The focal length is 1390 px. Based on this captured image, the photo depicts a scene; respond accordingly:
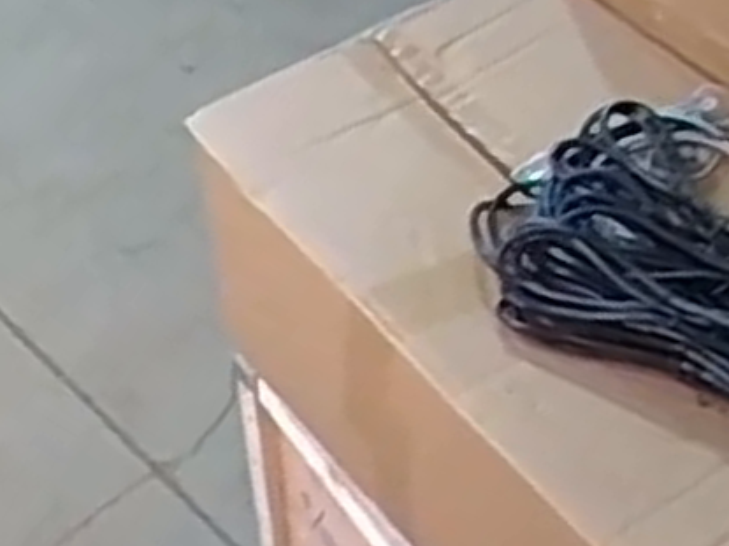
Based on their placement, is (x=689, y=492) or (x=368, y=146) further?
(x=368, y=146)

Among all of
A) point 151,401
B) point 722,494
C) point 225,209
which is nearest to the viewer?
point 722,494

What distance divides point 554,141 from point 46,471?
124.1 cm

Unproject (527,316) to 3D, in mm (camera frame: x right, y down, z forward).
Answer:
(103, 28, 877)

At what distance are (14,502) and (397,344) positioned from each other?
1234 millimetres

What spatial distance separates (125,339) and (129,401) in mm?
112

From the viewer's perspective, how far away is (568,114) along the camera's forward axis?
1024 millimetres

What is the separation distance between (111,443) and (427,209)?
3.852 feet

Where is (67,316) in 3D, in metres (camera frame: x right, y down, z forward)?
(-0.465, 0.069, 2.175)

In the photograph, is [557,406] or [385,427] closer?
[557,406]

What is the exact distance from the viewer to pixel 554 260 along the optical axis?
0.881 metres

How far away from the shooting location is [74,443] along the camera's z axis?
6.676ft

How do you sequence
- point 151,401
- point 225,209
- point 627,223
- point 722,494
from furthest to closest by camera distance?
point 151,401 > point 225,209 > point 627,223 > point 722,494

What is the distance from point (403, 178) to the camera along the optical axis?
98.9 centimetres

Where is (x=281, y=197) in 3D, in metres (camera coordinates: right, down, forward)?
(-0.056, -0.051, 0.945)

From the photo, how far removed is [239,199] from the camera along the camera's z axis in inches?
39.70

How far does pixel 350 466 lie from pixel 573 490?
30.1cm

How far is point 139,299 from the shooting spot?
7.211 feet

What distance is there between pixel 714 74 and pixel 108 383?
1.297 meters

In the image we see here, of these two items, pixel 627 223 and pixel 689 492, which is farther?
pixel 627 223

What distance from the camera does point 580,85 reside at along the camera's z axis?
3.451ft

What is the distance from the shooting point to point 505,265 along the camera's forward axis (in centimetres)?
88.8

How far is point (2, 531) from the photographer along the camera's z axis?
195.6 centimetres
